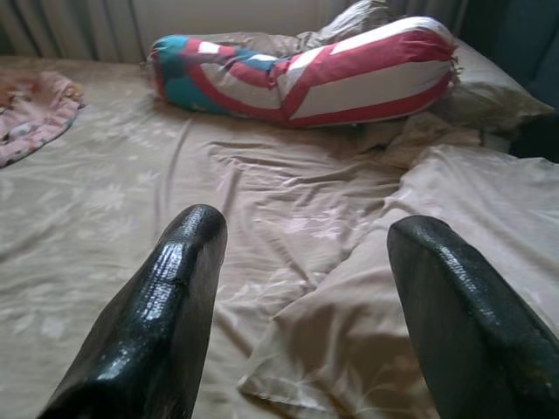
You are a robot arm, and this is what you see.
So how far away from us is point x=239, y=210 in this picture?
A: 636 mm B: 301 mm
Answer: A
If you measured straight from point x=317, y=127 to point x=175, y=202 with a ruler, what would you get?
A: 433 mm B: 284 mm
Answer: A
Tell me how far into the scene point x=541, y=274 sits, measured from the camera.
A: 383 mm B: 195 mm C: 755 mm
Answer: A
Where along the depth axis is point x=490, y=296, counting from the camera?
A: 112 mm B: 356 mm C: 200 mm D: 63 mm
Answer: D
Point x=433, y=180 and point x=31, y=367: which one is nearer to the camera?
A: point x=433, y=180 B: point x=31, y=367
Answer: B
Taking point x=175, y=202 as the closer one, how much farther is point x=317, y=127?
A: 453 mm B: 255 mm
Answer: B
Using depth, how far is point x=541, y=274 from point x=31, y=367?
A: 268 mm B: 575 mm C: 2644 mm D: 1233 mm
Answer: B
